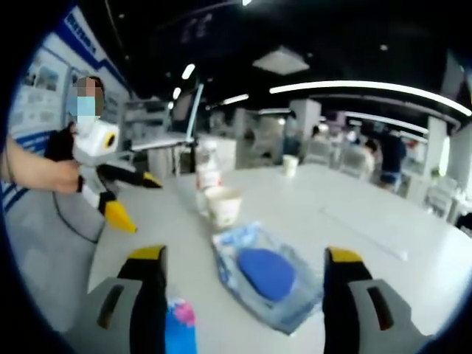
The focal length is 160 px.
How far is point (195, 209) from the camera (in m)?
0.393
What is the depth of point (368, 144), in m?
1.821
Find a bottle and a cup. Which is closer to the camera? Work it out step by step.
Bottle: at (209, 173), depth: about 33.0 cm
Cup: at (228, 209), depth: about 28.7 cm
Comparison: 28.7 < 33.0
Answer: cup
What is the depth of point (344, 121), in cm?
264.8
